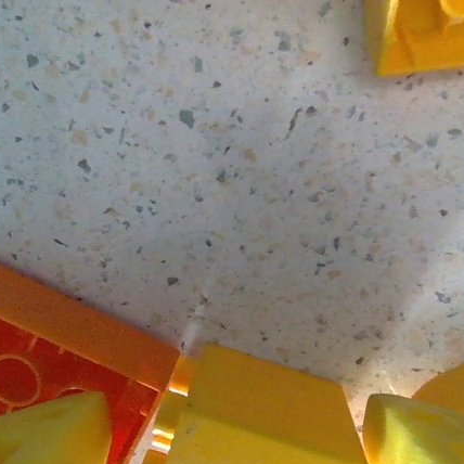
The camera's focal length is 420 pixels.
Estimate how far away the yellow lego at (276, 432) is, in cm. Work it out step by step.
Actual size ≈ 4.3 cm
Endpoints: (154, 432), (355, 432)
Size in pixels = 355 − 154 = 201 px
Depth = focal length × actual size / size in pixels = 420 × 4.3 / 201 = 9.0 cm
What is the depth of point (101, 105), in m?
0.099
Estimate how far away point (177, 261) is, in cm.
10.7
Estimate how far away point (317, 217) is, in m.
0.101
